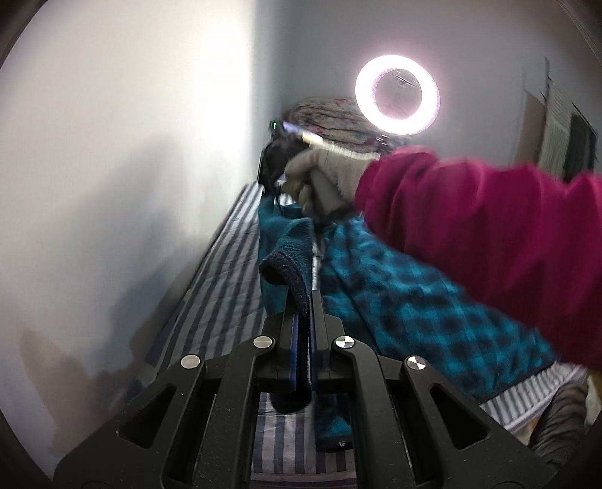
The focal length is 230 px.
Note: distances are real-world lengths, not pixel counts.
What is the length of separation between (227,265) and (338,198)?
242 millimetres

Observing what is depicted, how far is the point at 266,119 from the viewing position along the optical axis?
32.89 inches

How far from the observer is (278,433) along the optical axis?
0.181 m

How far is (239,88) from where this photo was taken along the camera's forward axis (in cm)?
48.2

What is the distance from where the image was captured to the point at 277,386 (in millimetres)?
64

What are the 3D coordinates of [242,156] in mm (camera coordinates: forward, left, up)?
(618, 171, 238)

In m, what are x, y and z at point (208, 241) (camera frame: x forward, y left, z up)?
(0.443, 0.192, -0.005)

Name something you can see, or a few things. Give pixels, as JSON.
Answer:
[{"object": "magenta sleeve", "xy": [488, 233]}]

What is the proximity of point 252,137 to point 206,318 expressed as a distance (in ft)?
1.928

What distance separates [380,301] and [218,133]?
1.439 ft

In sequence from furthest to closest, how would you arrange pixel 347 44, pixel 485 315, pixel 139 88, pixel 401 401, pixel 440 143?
1. pixel 440 143
2. pixel 347 44
3. pixel 485 315
4. pixel 139 88
5. pixel 401 401

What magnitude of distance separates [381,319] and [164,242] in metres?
0.323

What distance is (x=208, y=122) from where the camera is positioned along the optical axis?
0.369m

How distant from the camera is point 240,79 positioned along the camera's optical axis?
0.476 metres

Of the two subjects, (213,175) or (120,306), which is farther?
(213,175)

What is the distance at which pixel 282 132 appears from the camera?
0.970ft

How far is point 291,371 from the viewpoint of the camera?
6.7 cm

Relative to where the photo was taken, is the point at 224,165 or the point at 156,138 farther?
the point at 224,165
